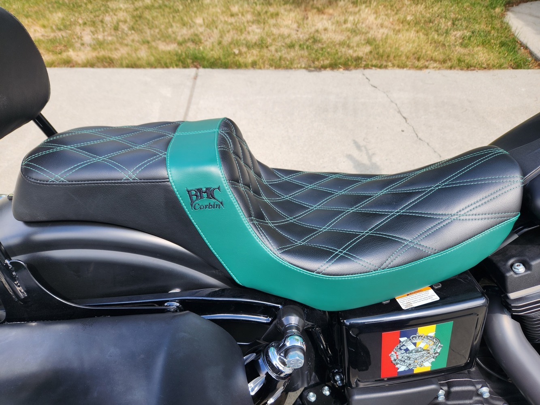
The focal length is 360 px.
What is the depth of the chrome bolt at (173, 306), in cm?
46.6
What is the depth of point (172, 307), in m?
0.459
